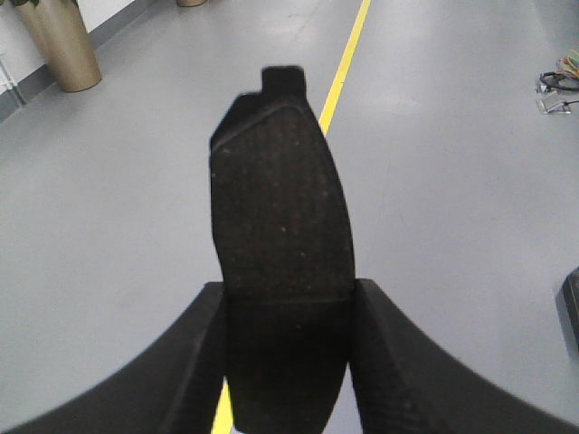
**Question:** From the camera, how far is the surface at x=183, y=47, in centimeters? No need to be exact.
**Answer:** 290 cm

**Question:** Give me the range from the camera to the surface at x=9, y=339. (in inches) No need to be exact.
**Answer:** 53 in

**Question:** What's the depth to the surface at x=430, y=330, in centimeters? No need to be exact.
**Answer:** 122 cm

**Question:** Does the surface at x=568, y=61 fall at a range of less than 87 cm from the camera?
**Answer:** No

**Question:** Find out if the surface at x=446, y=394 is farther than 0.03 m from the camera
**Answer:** Yes

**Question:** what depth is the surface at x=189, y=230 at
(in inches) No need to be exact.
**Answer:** 63 in

